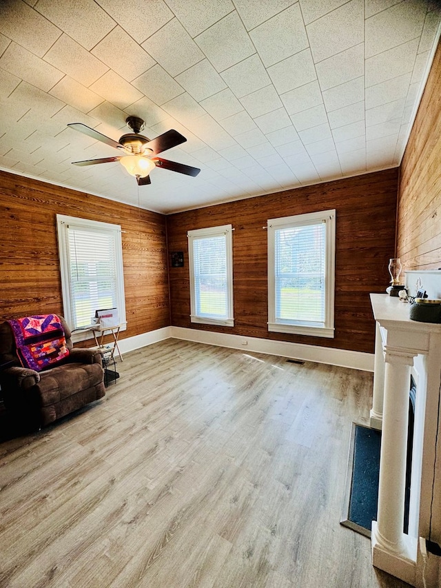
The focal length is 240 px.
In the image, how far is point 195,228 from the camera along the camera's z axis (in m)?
5.14

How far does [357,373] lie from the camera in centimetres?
352

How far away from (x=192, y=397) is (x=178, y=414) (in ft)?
1.23

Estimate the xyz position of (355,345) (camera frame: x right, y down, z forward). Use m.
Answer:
(2.07, 0.78, 3.71)

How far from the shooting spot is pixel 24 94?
72.0 inches

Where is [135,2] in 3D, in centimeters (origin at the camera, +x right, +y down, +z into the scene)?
(-43, -148, 123)

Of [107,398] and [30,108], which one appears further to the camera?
[107,398]

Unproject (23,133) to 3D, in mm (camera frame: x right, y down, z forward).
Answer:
(-1893, -1540, 2332)

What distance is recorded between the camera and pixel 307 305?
13.3 ft

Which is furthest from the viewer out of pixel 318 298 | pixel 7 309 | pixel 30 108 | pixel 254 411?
pixel 318 298

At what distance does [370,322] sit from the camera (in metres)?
3.57

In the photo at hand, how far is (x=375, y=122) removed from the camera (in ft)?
7.45

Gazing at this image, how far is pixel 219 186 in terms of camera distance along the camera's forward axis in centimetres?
392

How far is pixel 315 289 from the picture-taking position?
155 inches

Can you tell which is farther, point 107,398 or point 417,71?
point 107,398

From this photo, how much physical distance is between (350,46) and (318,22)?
0.29 m

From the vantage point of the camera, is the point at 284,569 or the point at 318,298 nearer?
the point at 284,569

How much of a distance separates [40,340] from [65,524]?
2.10m

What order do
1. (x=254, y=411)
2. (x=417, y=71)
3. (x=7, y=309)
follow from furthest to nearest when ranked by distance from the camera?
1. (x=7, y=309)
2. (x=254, y=411)
3. (x=417, y=71)

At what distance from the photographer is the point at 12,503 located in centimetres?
164

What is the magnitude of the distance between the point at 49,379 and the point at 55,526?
135 cm

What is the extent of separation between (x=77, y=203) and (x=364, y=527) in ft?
16.1

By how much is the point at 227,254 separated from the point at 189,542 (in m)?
4.04
